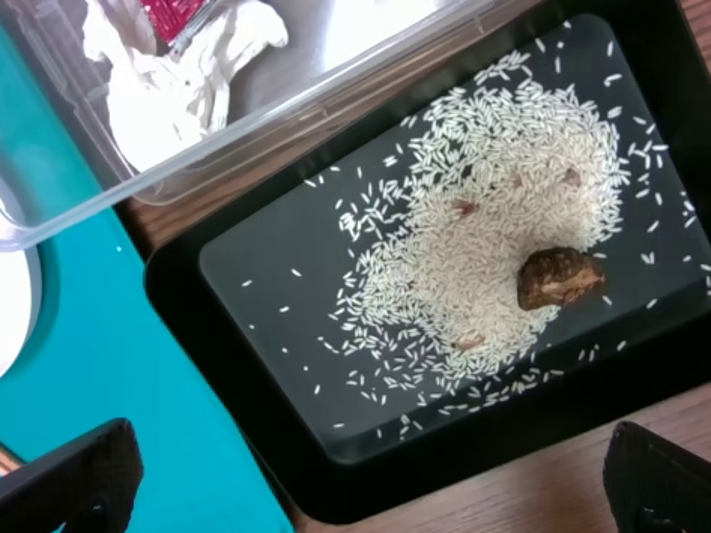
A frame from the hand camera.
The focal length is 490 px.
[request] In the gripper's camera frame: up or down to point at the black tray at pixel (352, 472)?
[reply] Needs to go down.
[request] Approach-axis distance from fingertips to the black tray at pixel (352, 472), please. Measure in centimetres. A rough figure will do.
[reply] Looks like 16 cm.
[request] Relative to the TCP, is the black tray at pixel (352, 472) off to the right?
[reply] no
